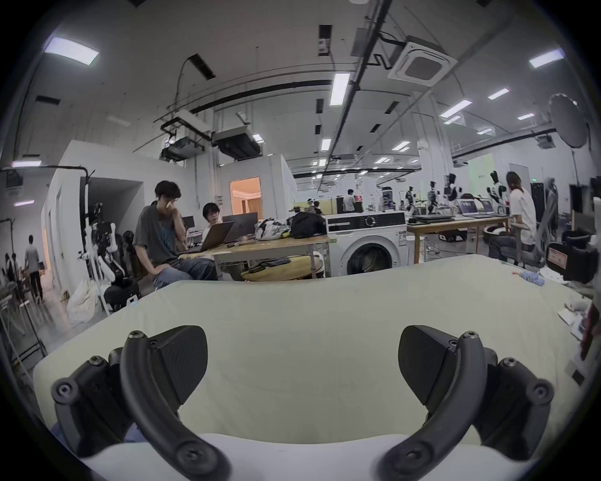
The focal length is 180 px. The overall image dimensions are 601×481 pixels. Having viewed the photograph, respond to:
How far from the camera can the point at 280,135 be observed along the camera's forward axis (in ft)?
24.419

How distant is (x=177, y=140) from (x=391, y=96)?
7624 mm

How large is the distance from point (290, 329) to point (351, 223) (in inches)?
33.37

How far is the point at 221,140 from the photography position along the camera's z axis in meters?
4.285

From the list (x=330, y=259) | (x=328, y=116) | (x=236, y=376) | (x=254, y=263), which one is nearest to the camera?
(x=236, y=376)

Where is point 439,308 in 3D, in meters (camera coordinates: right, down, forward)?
(0.439, 0.213, 0.428)

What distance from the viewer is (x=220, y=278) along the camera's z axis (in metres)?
1.352

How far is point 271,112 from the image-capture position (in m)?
5.764

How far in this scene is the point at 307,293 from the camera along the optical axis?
73.5cm

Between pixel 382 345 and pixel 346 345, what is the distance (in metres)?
0.088

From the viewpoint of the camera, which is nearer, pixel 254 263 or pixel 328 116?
pixel 254 263

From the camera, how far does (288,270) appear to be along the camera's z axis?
153.5 centimetres

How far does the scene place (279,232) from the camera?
1231 mm

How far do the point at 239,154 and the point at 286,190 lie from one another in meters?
2.223

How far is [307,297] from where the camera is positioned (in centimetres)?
70.0

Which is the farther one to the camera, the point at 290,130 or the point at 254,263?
the point at 290,130

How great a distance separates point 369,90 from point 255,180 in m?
5.386

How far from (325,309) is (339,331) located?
0.141 metres

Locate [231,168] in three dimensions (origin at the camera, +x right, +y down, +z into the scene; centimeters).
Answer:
(-248.8, -261.7, 579.2)

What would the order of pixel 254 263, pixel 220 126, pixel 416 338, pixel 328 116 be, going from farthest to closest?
pixel 328 116, pixel 220 126, pixel 254 263, pixel 416 338

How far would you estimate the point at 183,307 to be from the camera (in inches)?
24.99

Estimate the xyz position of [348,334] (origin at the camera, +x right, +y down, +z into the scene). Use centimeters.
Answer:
(12.9, 25.0, 42.7)
